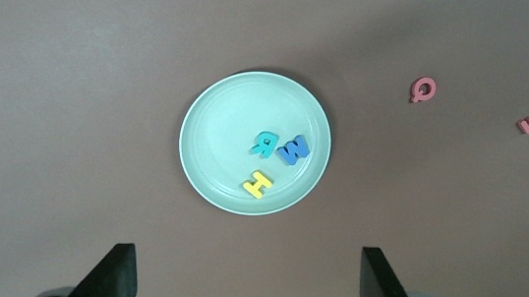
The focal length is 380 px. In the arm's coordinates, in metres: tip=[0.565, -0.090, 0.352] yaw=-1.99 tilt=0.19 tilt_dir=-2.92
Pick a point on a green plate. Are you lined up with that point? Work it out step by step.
Green plate: pixel (247, 103)
Spot straight below the gripper: (235, 107)
Error right in the picture ≈ 0.016 m
Error up in the picture ≈ 0.004 m
Picture right, in the arm's axes = (cos(yaw), sin(yaw)) = (cos(-1.99), sin(-1.99)) = (-0.407, -0.913)
Picture up, in the arm's axes = (-sin(yaw), cos(yaw)) = (0.913, -0.407)
Move = error right * picture right + error up * picture up = 0.016 * (-0.407, -0.913) + 0.004 * (0.913, -0.407) = (-0.003, -0.016) m
Target = tip + move = (0.565, -0.090) + (-0.003, -0.016) = (0.562, -0.106) m
Distance to move = sqrt((-0.003)^2 + (-0.016)^2) = 0.016 m
Lined up (within 0.02 m)? 0.016 < 0.02, so yes
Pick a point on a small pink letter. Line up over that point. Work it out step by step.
Small pink letter: pixel (420, 95)
Spot straight below the gripper: (235, 107)
Error right in the picture ≈ 0.258 m
Error up in the picture ≈ 0.006 m
Picture right, in the arm's axes = (cos(yaw), sin(yaw)) = (cos(-1.99), sin(-1.99)) = (-0.407, -0.913)
Picture up, in the arm's axes = (-sin(yaw), cos(yaw)) = (0.913, -0.407)
Move = error right * picture right + error up * picture up = 0.258 * (-0.407, -0.913) + 0.006 * (0.913, -0.407) = (-0.100, -0.238) m
Target = tip + move = (0.565, -0.090) + (-0.100, -0.238) = (0.465, -0.328) m
Distance to move = sqrt((-0.100)^2 + (-0.238)^2) = 0.258 m
Already lined up (within 0.02 m)? 0.258 >= 0.02, so no
